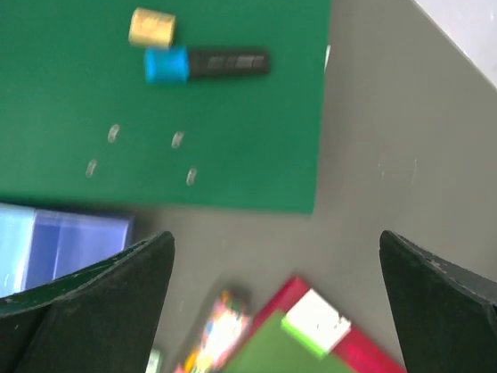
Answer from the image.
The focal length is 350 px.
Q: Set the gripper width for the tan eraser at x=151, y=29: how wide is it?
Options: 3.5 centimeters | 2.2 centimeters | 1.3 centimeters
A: 3.5 centimeters
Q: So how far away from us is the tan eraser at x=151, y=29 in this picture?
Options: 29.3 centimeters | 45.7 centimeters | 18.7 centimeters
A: 29.3 centimeters
